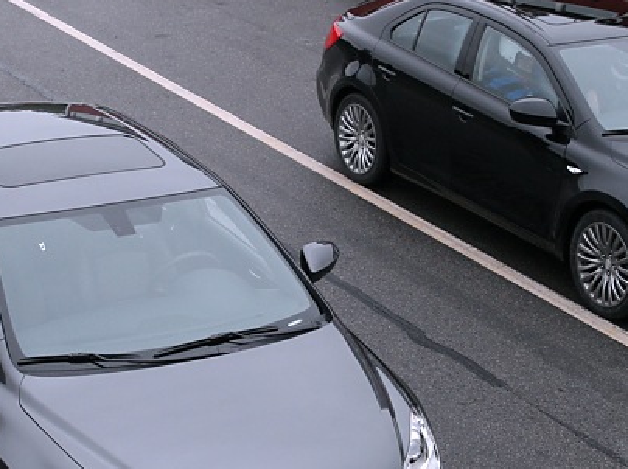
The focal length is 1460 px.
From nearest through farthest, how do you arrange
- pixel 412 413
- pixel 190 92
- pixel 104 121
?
pixel 412 413
pixel 104 121
pixel 190 92

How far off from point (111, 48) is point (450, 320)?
6498mm

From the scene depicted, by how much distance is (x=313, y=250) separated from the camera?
6.79 metres

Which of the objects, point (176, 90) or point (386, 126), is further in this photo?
point (176, 90)

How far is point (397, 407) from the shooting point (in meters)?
5.89

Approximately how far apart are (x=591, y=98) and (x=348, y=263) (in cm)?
188

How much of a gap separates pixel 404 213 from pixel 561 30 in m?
1.72

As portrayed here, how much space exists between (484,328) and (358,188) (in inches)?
96.0

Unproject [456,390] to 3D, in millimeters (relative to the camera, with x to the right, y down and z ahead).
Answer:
(767, 842, 7825)

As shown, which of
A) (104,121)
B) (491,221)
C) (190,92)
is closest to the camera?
(104,121)

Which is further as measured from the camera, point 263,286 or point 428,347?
point 428,347

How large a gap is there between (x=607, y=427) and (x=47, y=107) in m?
3.34

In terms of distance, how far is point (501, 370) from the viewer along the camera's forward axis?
26.5 ft

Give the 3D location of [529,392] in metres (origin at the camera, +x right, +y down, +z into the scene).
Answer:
(1.16, 0.85, 7.84)

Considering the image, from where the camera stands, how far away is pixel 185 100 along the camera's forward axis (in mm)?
12600

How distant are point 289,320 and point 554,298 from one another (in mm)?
3219

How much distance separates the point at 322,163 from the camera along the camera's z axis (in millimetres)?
11218

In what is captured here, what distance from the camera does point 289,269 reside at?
21.7 ft

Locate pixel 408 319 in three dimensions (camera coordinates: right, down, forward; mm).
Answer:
(562, 506, 8686)

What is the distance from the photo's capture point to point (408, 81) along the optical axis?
1028cm

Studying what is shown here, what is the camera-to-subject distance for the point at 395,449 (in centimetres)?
561

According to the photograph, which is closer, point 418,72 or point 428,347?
point 428,347

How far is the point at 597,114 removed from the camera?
9.16m
